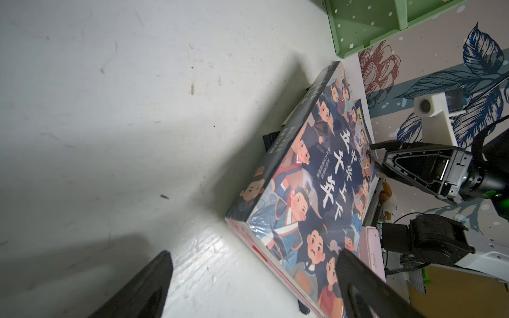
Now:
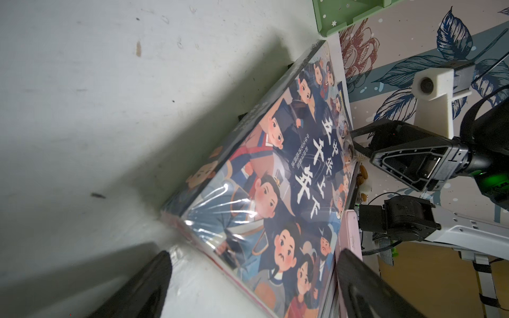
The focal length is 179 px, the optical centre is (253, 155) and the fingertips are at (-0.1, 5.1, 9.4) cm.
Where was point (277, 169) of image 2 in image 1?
[306, 181]
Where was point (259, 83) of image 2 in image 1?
[281, 106]
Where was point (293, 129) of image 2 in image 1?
[317, 147]
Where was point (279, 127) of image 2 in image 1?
[306, 146]
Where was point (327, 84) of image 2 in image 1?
[343, 100]
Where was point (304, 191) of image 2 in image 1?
[328, 197]
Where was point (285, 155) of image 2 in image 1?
[311, 169]
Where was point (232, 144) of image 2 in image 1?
[272, 165]
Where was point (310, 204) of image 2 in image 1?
[334, 208]
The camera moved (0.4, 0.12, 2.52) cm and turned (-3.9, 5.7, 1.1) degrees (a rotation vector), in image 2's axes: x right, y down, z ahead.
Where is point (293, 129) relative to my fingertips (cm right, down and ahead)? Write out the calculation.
Match in image 1: (317, 147)
Lens distortion: small
With the camera's turn undone = (317, 147) rotated by (3.9, -5.7, -1.1) degrees = (298, 134)
Parallax in x = 298 - 293 = 5 px, too small to triangulate
Depth by eye ≈ 14.8 cm
Right of the camera ≈ 3.3 cm
Down from the camera ≈ -1.9 cm
Offset = (right, down, depth) - fingertips = (3.3, -1.9, 14.8) - (-0.1, 5.1, 9.4) = (3.4, -7.0, 5.4) cm
Between the fingers? no
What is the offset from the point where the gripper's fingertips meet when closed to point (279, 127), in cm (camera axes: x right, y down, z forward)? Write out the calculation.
Match in image 1: (306, 146)
Lens distortion: small
With the camera's turn undone = (306, 146) rotated by (3.9, -5.7, -1.1) degrees = (287, 133)
Parallax in x = 287 - 279 = 8 px, too small to triangulate
Depth by eye ≈ 13.5 cm
Right of the camera = (x - centre x) × depth / focal length = (279 - 253) × 13.5 / 179 = 2.0 cm
Down from the camera = (y - centre y) × depth / focal length = (127 - 155) × 13.5 / 179 = -2.1 cm
Offset = (right, down, depth) - fingertips = (2.0, -2.1, 13.5) - (-0.1, 5.1, 9.4) = (2.1, -7.2, 4.1) cm
Between the fingers? no
